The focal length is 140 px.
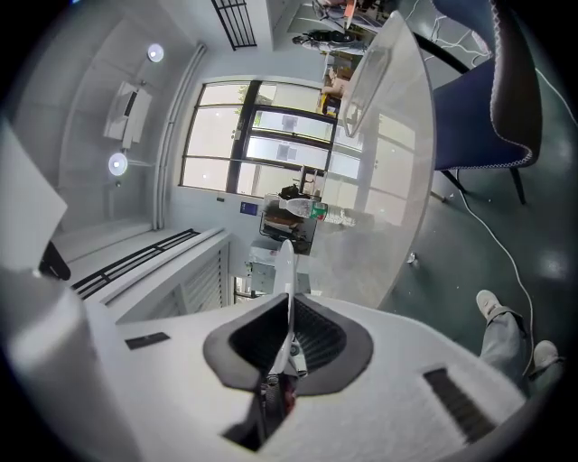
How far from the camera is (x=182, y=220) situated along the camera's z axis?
3623 mm

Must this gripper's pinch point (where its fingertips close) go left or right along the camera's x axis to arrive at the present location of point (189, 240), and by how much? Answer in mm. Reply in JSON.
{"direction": "left", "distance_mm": 2167}

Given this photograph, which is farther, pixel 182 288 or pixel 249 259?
pixel 249 259

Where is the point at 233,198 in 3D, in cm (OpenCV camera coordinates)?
(-155.9, -79.8, 352.0)

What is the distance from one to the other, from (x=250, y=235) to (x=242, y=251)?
585mm

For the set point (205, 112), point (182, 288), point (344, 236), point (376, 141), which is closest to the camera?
point (376, 141)

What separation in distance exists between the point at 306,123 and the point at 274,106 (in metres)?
1.042

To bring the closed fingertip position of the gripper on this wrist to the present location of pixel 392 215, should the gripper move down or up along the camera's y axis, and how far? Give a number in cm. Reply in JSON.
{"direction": "up", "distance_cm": 7.9}

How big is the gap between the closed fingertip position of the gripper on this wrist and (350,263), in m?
0.329

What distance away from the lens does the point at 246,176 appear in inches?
144.70

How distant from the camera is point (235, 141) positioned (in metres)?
3.349

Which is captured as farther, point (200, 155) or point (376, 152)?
point (200, 155)

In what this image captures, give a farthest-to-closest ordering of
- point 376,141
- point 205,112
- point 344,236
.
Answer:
point 205,112 > point 344,236 > point 376,141

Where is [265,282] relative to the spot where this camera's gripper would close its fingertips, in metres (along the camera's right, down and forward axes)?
(-0.711, 1.478, 3.530)

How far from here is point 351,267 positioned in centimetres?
36.6

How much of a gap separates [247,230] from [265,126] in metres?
2.996

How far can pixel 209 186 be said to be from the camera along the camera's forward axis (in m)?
3.707

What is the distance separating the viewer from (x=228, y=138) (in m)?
3.364

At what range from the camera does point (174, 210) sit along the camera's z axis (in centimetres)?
355.0

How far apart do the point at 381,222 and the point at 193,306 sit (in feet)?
12.563

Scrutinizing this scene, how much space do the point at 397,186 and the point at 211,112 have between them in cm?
526.6

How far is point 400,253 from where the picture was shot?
0.203m

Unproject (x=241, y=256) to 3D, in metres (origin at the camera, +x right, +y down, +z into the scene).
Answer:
(-1.473, 0.856, 3.921)

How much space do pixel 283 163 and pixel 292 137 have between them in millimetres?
786

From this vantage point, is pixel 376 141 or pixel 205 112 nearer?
pixel 376 141

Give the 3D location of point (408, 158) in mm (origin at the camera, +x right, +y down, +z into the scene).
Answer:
(227, -135, 198)

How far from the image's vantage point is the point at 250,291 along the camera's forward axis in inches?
174.56
